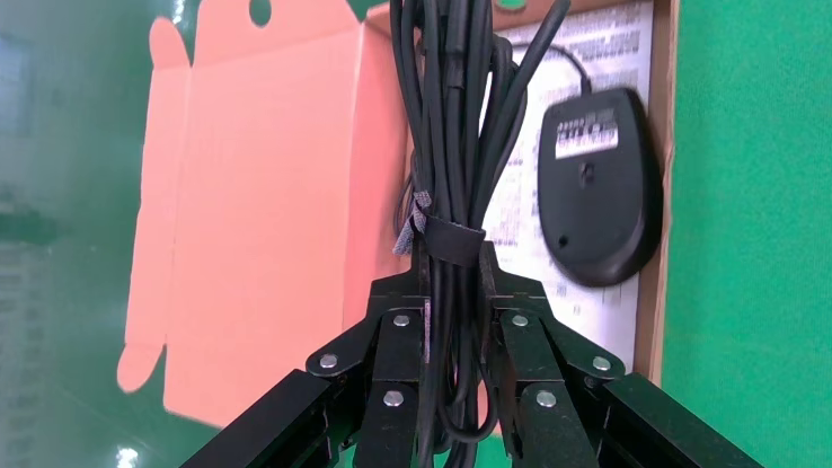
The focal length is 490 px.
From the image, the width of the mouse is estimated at 5.7 centimeters.
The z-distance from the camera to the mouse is 22.6 centimeters.
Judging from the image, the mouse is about 9.2 centimeters long.
